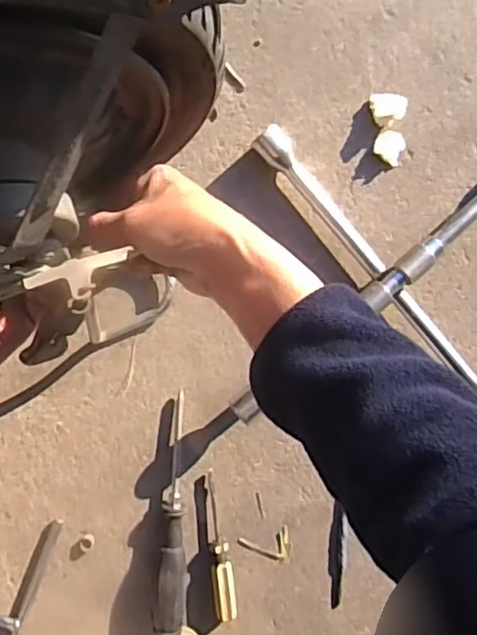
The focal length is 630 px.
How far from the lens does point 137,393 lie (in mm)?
535

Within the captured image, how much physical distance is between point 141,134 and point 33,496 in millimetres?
321

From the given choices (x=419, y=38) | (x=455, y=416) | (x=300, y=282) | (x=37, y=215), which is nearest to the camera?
(x=37, y=215)

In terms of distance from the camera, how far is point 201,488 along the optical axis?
539mm

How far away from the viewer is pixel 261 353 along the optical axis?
0.351m

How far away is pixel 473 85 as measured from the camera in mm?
525

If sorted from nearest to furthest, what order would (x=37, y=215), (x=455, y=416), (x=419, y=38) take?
(x=37, y=215) → (x=455, y=416) → (x=419, y=38)

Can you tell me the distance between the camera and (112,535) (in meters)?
0.533

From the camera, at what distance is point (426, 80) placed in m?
0.524

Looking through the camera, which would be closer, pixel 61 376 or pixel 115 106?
pixel 115 106

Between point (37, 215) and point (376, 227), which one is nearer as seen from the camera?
point (37, 215)

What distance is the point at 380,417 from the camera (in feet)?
1.023

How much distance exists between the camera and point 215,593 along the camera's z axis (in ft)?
1.731

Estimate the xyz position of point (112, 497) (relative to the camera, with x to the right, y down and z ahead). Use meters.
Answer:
(-0.104, 0.149, 0.534)

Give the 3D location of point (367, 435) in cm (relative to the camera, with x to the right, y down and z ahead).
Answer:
(6.3, 5.8, 31.3)

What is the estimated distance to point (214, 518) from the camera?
1.762ft

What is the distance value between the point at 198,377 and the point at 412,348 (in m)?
0.240

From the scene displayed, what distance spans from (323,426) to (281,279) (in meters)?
0.082

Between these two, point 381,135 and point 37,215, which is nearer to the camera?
point 37,215

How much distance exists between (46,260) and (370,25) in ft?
1.142

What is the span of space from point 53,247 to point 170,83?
0.109m

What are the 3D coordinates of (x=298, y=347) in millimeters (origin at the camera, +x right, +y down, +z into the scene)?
(32, 16, 337)

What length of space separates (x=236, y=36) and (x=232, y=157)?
0.332 ft
